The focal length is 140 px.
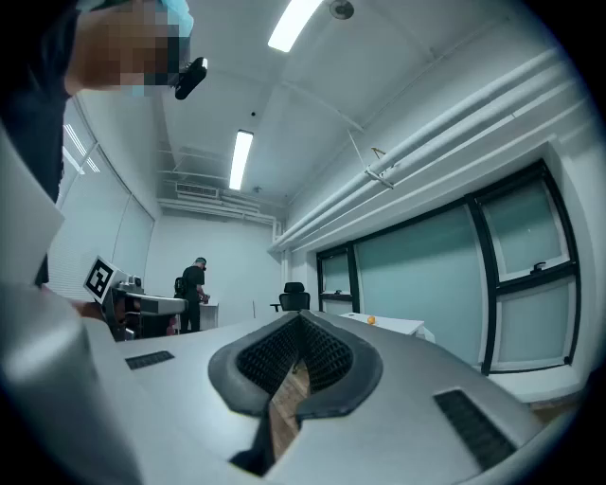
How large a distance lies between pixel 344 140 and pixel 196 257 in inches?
148.92

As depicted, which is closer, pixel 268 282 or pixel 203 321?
pixel 203 321

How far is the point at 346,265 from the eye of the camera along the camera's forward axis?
2.426 m

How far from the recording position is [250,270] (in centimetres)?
335.2

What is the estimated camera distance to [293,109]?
5.177 feet

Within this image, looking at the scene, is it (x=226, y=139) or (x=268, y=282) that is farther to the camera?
(x=268, y=282)

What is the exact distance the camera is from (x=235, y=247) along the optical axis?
10.877 ft

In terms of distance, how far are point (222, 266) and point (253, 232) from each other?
116.4 centimetres

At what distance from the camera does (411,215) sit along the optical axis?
137.6 cm

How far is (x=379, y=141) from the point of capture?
4.844 feet

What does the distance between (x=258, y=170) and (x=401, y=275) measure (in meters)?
3.062

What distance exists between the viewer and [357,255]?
2.228 metres

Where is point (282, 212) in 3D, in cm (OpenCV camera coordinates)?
(-54.1, -78.2, 393.8)

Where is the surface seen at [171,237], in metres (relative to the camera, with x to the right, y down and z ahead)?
(-2.978, -0.074, 2.609)

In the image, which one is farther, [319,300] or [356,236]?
[319,300]

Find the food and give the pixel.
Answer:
(371,321)

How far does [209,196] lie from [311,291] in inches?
115.29

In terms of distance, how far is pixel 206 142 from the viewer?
1912mm
